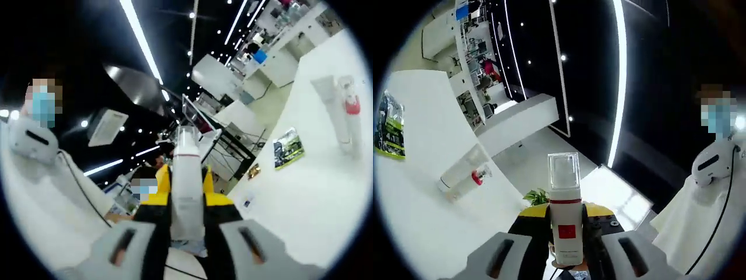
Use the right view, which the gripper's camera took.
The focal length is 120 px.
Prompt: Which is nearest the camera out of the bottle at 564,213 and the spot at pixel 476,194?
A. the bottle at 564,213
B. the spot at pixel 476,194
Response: A. the bottle at 564,213

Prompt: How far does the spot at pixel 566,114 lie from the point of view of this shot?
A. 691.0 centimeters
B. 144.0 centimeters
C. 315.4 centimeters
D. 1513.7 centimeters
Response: C. 315.4 centimeters

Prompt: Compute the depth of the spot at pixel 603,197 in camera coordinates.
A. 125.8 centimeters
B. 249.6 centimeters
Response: B. 249.6 centimeters

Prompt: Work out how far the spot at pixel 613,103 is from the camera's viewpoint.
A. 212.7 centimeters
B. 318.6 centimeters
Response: A. 212.7 centimeters

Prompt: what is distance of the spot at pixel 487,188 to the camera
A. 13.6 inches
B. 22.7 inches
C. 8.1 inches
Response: B. 22.7 inches

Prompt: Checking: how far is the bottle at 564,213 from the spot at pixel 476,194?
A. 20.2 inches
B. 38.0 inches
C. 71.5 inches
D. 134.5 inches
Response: A. 20.2 inches

